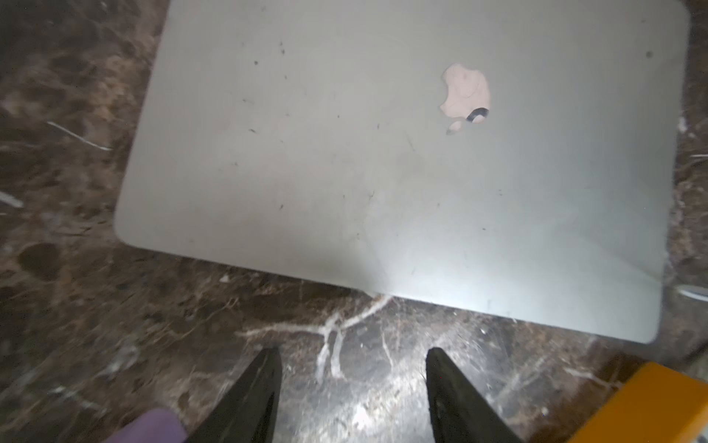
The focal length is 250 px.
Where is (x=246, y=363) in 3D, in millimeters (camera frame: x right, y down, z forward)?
(-53, 67, 125)

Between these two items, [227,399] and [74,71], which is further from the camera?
[74,71]

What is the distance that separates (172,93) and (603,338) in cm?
28.1

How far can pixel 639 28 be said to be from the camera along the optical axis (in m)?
0.16

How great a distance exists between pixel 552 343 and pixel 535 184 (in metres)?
0.10

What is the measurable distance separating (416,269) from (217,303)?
10.2 centimetres

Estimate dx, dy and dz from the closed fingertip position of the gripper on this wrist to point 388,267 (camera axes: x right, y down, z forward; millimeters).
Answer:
(19, -29, 30)

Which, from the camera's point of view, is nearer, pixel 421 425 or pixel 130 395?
pixel 130 395

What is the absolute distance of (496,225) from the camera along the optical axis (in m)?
0.14

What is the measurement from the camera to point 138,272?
0.12 m

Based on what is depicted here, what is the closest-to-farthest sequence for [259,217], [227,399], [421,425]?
[227,399]
[259,217]
[421,425]

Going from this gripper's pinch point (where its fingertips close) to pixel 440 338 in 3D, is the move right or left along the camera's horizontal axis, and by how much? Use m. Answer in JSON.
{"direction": "right", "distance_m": 0.052}

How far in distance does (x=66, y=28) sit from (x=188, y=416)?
18.4 centimetres

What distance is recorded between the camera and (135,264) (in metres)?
0.12

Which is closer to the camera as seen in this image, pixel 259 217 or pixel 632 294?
pixel 259 217

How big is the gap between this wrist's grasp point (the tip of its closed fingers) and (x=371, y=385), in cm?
5.3

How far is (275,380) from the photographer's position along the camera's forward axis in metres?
0.09

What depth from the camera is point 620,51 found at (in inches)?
6.10

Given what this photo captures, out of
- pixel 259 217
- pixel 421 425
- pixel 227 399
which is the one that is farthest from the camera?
pixel 421 425

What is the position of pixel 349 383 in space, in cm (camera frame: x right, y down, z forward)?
(0.0, 8.2, 13.3)

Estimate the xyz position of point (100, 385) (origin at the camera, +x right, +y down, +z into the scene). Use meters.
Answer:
(-0.116, 0.071, 0.114)

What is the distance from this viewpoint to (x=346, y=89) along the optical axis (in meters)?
0.12

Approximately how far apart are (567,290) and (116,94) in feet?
0.85

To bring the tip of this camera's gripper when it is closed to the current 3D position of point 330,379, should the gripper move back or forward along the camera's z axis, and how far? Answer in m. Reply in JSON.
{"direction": "forward", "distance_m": 0.036}

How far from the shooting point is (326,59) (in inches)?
4.86

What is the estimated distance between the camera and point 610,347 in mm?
162

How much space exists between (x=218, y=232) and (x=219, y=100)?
2.24 inches
